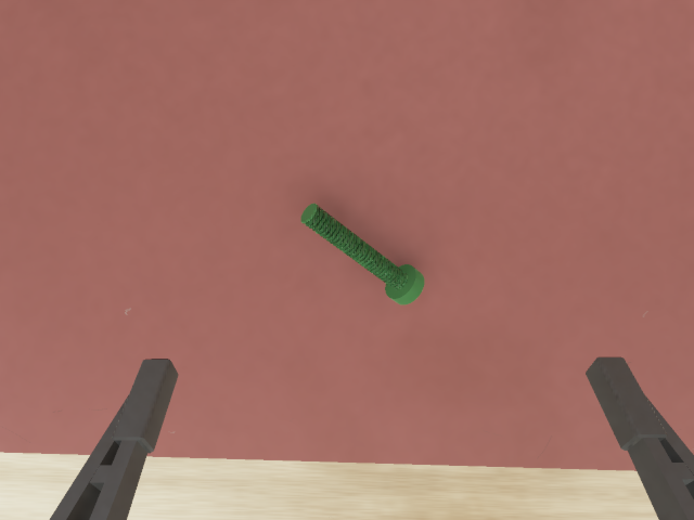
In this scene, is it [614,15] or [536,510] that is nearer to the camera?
[614,15]

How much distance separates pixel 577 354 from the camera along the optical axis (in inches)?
8.37

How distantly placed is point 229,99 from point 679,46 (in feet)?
0.389

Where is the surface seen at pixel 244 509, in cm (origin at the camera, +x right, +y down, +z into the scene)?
(-10.6, 25.8, 42.2)

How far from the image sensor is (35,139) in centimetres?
12.3

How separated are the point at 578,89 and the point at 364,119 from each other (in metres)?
0.059

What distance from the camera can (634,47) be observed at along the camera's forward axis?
0.104 metres

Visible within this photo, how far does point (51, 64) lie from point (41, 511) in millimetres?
480

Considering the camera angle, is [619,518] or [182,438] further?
[619,518]

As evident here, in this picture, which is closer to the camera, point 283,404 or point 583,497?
point 283,404

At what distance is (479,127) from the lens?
0.395ft

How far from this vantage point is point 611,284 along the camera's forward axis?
0.172 m

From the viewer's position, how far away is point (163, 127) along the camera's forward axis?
4.73 inches

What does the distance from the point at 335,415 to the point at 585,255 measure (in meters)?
0.180

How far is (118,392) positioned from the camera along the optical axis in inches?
9.58

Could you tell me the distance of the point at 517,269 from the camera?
16.5 cm

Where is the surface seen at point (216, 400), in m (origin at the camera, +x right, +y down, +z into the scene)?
(-0.080, 0.086, 0.251)
